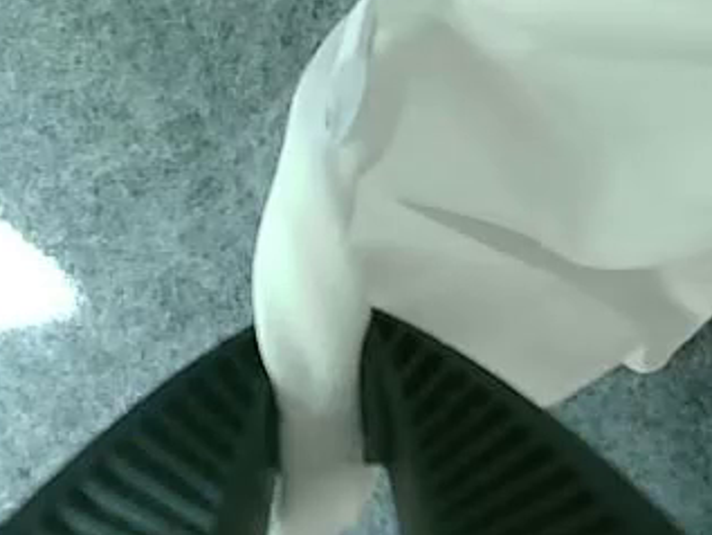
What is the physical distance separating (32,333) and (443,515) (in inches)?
5.29

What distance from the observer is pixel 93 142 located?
19.6cm

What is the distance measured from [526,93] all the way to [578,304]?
36mm

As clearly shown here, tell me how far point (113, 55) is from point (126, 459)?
105mm

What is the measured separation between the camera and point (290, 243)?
134 mm

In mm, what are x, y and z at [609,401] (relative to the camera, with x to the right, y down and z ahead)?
(48, 25, 193)

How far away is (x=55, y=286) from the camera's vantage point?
20.7cm

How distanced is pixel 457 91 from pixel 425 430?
5.1 centimetres

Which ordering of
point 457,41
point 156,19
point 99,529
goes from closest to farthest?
1. point 99,529
2. point 457,41
3. point 156,19

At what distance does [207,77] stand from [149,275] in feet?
0.14

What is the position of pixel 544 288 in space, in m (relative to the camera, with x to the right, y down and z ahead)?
(0.029, 0.003, 0.155)

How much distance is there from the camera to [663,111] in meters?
0.14

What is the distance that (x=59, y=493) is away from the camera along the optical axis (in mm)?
100

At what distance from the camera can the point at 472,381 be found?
0.12m

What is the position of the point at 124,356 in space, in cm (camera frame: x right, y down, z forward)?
(-4.7, 1.8, 21.0)

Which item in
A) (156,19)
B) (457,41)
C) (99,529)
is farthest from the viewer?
(156,19)

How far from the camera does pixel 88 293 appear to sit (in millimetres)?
206

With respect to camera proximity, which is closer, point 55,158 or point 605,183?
point 605,183

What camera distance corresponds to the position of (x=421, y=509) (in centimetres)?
10.3

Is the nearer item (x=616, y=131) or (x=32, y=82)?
(x=616, y=131)

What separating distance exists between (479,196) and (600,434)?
0.07 metres

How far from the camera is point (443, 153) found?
0.475 ft
